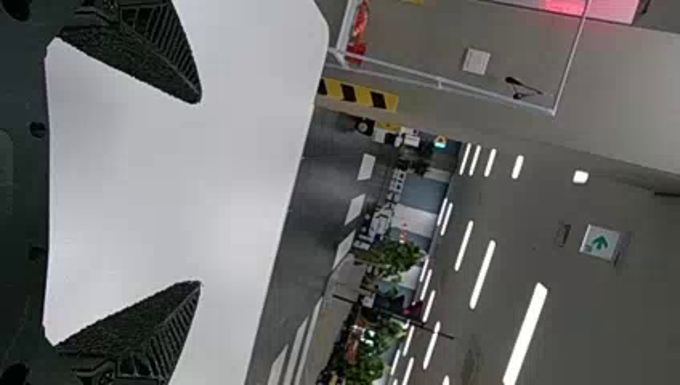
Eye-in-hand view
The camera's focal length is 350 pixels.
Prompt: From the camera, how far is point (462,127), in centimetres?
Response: 201.7 centimetres

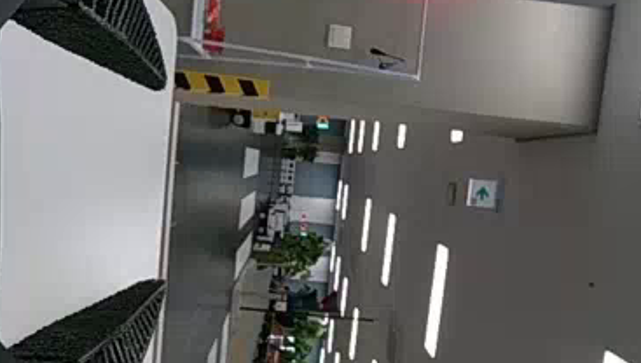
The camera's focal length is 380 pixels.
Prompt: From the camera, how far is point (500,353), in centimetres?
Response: 291.6 centimetres

